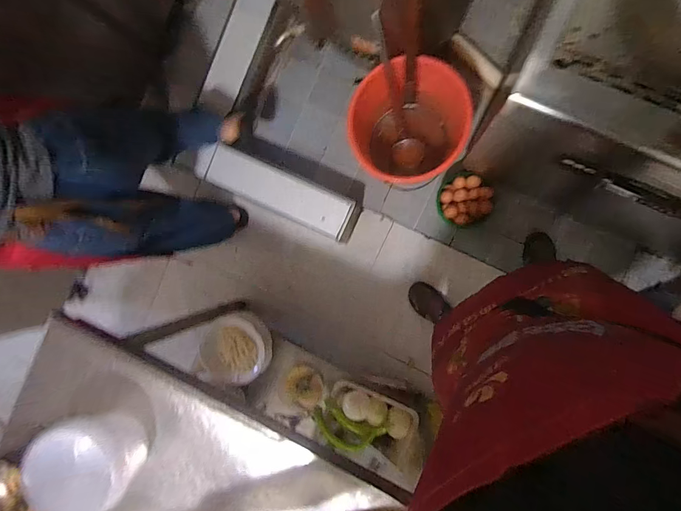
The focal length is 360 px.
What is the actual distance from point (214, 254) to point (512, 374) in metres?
1.257

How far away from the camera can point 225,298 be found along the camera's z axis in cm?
149.0

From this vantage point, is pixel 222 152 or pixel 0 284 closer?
pixel 0 284

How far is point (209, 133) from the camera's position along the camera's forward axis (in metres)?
1.320

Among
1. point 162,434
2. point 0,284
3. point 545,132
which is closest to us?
point 162,434

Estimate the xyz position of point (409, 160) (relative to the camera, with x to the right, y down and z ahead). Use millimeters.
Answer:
(249, -337, 1281)

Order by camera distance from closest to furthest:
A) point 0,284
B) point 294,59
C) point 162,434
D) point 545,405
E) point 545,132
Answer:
1. point 545,405
2. point 162,434
3. point 0,284
4. point 545,132
5. point 294,59

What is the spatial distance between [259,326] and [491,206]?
878 millimetres

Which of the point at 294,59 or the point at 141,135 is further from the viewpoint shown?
the point at 294,59

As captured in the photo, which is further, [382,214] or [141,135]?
[382,214]

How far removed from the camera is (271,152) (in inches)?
54.21

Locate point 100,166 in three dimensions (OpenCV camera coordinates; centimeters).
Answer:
(-48.0, -17.7, 74.4)

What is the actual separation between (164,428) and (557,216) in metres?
1.366

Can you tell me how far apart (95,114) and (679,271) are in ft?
5.617

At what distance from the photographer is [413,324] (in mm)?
1374

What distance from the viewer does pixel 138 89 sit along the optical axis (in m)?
1.292

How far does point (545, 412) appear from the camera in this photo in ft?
1.190

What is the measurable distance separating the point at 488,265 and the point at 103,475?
1255 millimetres

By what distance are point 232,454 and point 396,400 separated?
0.668m

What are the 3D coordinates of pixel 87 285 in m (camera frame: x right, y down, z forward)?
(-0.972, 0.118, 1.420)

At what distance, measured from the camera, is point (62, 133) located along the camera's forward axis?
666mm

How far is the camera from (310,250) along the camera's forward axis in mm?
1439

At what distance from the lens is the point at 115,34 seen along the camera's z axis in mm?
1168
